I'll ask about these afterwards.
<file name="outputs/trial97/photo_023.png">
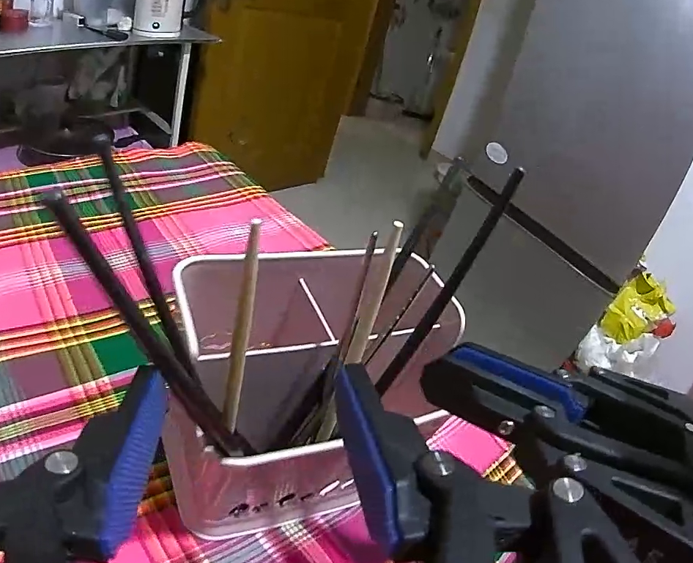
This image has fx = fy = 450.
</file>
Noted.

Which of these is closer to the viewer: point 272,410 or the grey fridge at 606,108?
point 272,410
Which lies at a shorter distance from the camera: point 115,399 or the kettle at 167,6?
point 115,399
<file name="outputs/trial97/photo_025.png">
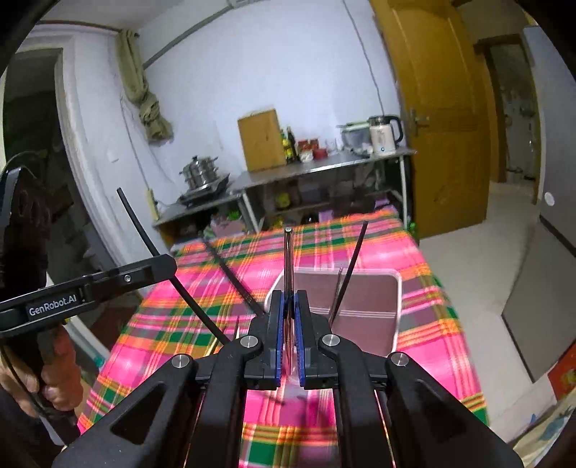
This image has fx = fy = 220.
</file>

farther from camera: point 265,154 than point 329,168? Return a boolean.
True
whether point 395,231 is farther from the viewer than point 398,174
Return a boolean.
False
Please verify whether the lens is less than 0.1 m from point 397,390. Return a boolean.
True
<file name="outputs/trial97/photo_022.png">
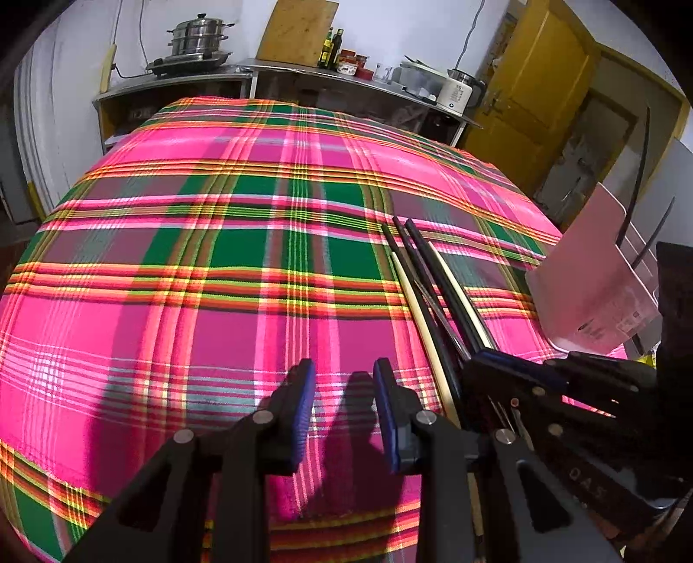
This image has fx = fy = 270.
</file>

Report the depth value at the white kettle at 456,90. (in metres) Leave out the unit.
0.875
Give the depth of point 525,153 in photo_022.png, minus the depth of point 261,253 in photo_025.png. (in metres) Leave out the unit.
0.672
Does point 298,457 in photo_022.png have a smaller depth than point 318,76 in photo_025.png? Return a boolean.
True
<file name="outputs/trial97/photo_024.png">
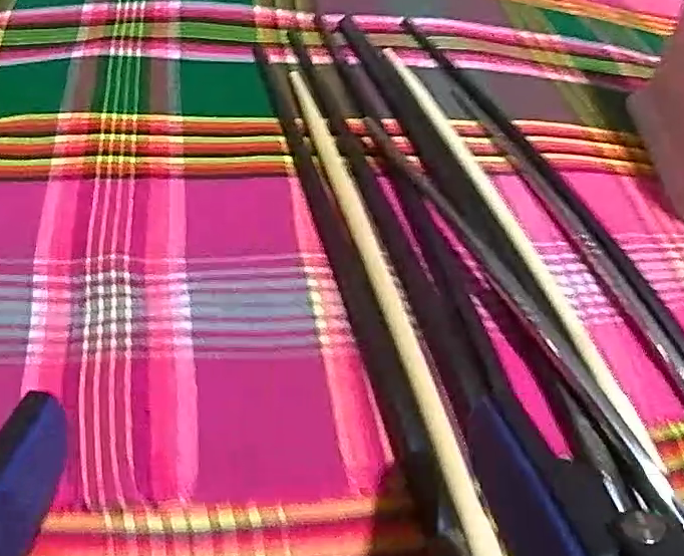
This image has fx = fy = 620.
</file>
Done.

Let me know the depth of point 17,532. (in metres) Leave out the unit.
0.082
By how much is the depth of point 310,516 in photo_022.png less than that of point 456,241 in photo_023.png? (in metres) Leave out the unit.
1.109
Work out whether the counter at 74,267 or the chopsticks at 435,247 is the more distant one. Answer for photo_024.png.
chopsticks
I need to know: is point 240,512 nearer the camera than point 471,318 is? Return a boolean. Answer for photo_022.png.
True
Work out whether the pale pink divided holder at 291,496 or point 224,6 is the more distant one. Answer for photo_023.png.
point 224,6
